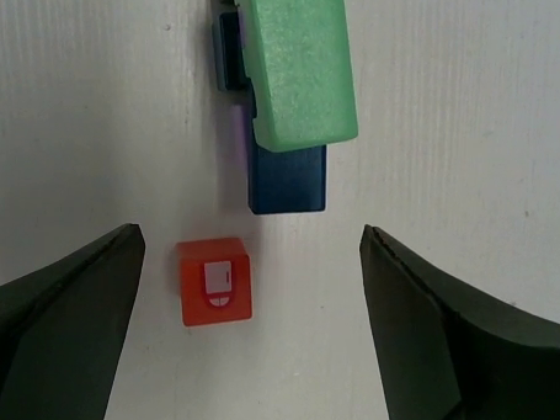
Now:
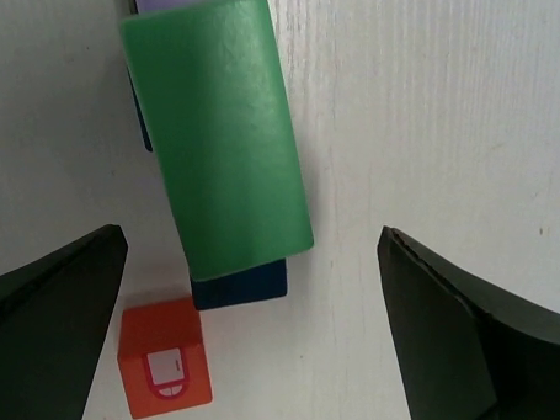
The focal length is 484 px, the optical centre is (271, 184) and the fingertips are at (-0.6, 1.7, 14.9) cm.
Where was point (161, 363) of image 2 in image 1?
[214, 273]
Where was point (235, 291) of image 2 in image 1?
[286, 197]
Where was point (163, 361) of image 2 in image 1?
[216, 271]
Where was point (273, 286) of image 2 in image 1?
[314, 198]
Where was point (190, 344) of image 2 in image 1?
[239, 258]
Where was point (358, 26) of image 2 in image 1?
[381, 25]
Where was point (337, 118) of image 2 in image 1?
[363, 96]
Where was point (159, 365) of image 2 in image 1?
[213, 275]
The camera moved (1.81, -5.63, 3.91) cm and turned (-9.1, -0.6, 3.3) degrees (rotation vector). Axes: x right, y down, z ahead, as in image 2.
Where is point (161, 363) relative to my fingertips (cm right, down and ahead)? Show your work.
In image 1: (214, 273)
Lens distortion: small
With the camera's turn undone = (214, 273) rotated by (9.1, 0.6, -3.3) degrees = (223, 198)
Disparity in y = 198 - 363 = -165 px
Pixels from centre = 198 - 184 = 14 px
Depth = (focal length · move down - pixels from centre · move ahead) / disparity = (484 · (-5.63) - 14 · 3.91) / (-165) = (-2724.92 - 54.74) / (-165) = -2779.66 / (-165) = 16.8 cm
Right of the camera = (x - centre x) · depth / focal length = (161 - 271) · 16.8 / 484 = -3.8 cm
Down from the camera = (y - centre y) · depth / focal length = (363 - 184) · 16.8 / 484 = 6.2 cm
From the fingertips = (right, down, depth) - fingertips = (-3.8, 6.2, 16.8) - (-0.6, 1.7, 14.9) = (-3.2, 4.5, 1.9) cm
Between the fingers? no
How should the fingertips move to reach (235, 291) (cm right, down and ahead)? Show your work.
In image 1: (286, 197)
Lens distortion: small
With the camera's turn undone = (286, 197) rotated by (9.1, 0.6, -3.3) degrees = (290, 119)
Disparity in y = 119 - 291 = -172 px
Pixels from centre = 119 - 184 = -65 px
Depth = (focal length · move down - pixels from centre · move ahead) / disparity = (484 · (-5.63) - (-65) · 3.91) / (-172) = (-2724.92 - (-254.15)) / (-172) = -2470.77 / (-172) = 14.4 cm
Right of the camera = (x - centre x) · depth / focal length = (235 - 271) · 14.4 / 484 = -1.1 cm
Down from the camera = (y - centre y) · depth / focal length = (291 - 184) · 14.4 / 484 = 3.2 cm
From the fingertips = (right, down, depth) - fingertips = (-1.1, 3.2, 14.4) - (-0.6, 1.7, 14.9) = (-0.5, 1.5, -0.5) cm
Between the fingers? yes
